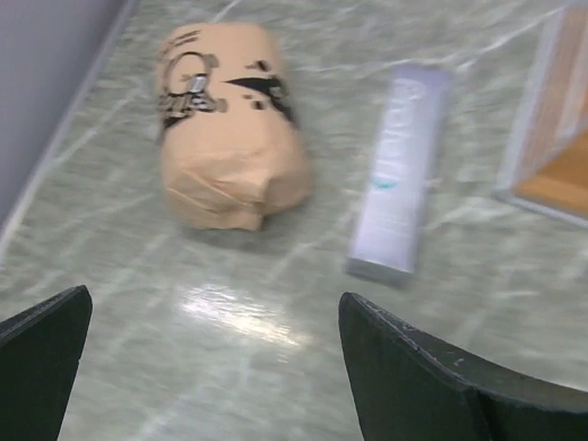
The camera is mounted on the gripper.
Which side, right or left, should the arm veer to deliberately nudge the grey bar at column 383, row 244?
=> Right
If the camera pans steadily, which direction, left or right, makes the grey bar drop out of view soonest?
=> Left
